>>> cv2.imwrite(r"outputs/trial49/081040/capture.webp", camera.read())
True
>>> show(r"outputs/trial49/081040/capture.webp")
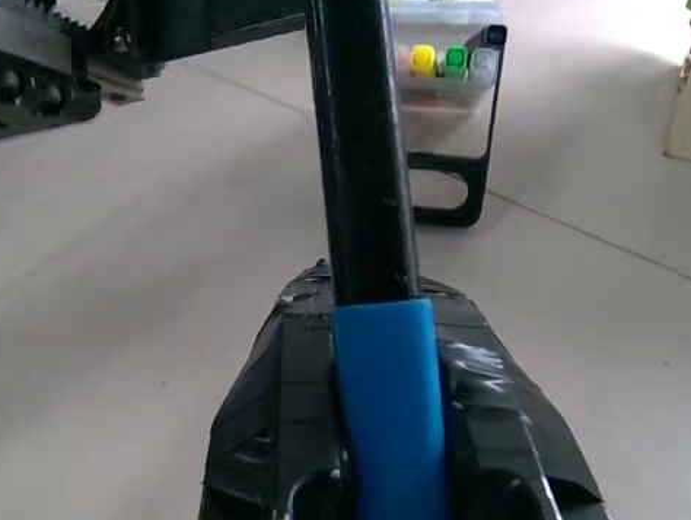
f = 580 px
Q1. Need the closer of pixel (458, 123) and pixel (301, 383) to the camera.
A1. pixel (301, 383)

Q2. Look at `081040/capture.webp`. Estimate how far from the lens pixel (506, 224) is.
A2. 30.1 centimeters

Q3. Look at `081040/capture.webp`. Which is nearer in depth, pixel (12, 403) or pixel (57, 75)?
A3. pixel (57, 75)

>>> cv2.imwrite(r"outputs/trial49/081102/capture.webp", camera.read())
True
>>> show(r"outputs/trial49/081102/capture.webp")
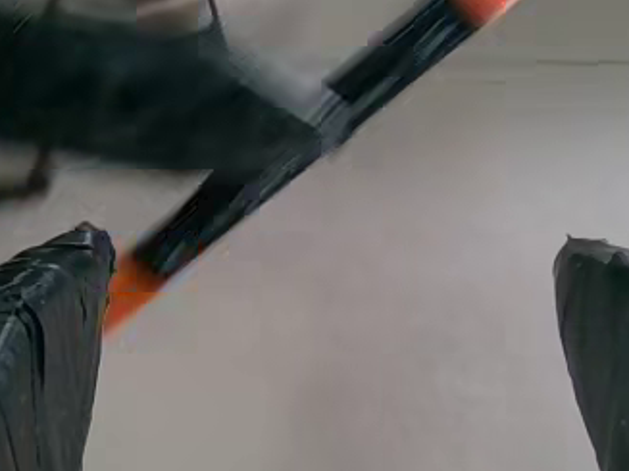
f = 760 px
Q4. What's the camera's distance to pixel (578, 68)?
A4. 31.9 centimeters

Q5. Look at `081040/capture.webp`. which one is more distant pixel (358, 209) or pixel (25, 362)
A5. pixel (25, 362)

